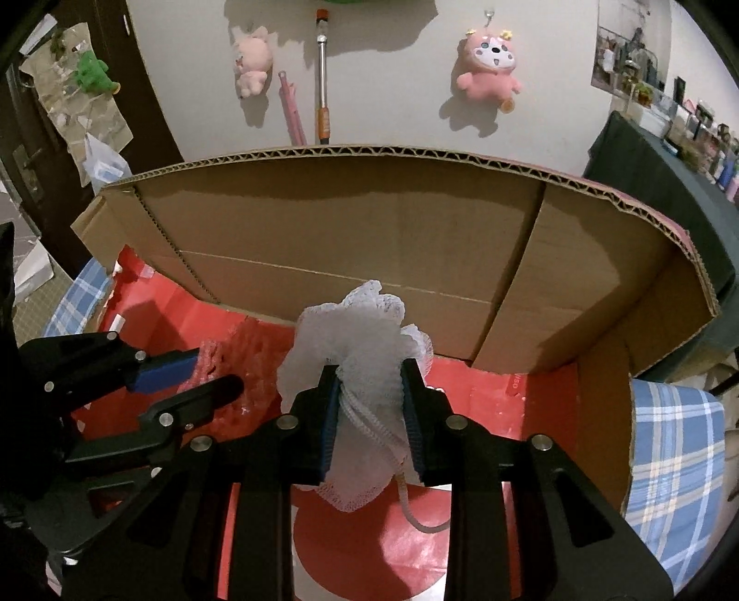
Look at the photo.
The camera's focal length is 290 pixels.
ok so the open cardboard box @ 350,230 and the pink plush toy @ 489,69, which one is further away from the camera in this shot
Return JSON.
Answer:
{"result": "pink plush toy"}
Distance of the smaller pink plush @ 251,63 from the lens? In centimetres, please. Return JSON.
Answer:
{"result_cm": 64}
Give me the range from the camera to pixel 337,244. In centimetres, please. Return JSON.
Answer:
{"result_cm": 12}
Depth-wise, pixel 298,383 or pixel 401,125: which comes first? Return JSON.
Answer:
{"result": "pixel 298,383"}
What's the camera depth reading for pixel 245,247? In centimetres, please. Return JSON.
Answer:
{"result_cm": 15}
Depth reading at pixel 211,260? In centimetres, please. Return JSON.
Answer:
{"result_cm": 17}
